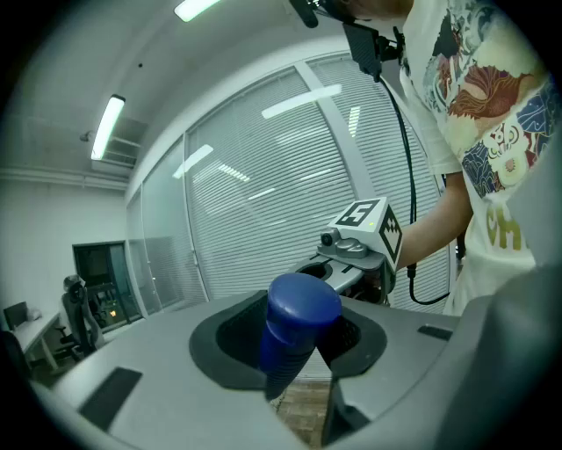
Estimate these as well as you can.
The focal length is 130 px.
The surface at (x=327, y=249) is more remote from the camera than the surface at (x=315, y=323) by 12cm.
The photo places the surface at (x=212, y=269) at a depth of 105cm.
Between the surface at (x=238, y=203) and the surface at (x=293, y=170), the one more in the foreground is the surface at (x=293, y=170).
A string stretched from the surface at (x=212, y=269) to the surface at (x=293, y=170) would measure 104cm.
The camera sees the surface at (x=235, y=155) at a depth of 96cm.
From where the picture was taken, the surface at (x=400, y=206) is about 62cm away.
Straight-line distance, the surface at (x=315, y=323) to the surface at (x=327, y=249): 13cm.
